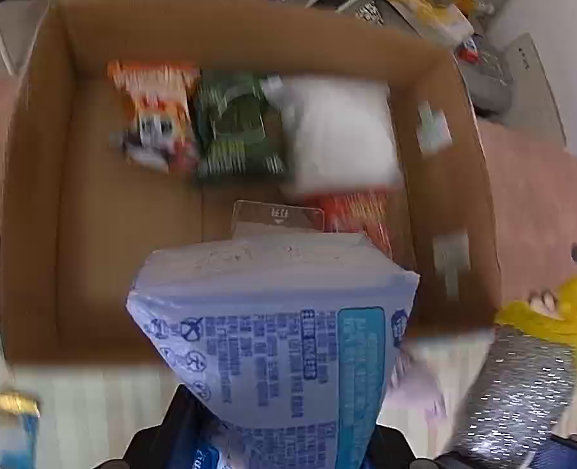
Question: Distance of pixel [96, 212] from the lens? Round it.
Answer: Approx. 30 cm

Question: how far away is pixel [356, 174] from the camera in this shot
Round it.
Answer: Approx. 32 cm

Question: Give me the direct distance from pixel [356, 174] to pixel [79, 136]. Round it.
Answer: Approx. 24 cm

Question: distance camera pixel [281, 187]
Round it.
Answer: Approx. 33 cm

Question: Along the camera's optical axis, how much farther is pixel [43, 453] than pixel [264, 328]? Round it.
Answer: Approx. 16 cm

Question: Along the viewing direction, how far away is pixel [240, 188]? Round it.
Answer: Approx. 34 cm

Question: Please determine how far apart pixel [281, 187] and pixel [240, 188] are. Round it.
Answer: Approx. 4 cm

